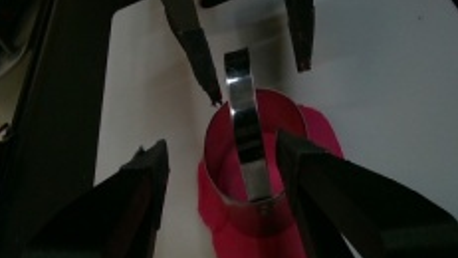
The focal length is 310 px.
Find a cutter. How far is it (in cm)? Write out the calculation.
Location: (244, 129)
Endpoints: (234, 127), (258, 123)
Size in pixels = √((258 − 234)² + (127 − 123)²) = 24 px
Actual size ≈ 1.0 cm
Distance = focal length × actual size / size in pixels = 310 × 1.0 / 24 = 12.9 cm
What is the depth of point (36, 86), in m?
0.337
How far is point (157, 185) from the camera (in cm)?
12.6
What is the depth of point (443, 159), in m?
0.171
